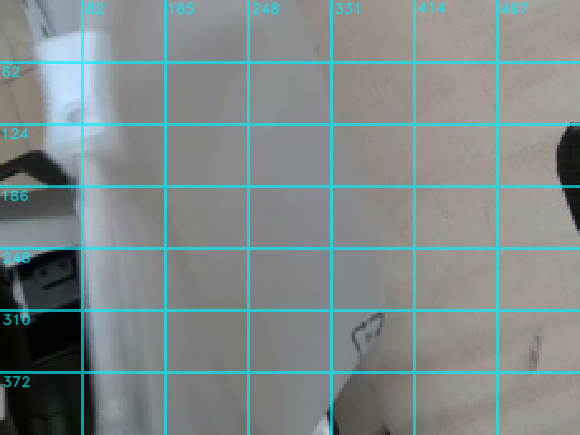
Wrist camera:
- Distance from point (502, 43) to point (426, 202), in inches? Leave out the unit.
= 2.2
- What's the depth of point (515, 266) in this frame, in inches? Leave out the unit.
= 8.7
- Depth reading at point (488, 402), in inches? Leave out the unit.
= 8.4
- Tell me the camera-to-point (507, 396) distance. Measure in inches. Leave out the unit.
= 8.4
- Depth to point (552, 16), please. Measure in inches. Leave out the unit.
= 9.4
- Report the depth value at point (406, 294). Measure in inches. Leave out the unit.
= 8.9
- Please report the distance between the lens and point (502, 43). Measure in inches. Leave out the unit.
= 9.4
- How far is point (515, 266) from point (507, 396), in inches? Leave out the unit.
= 1.4
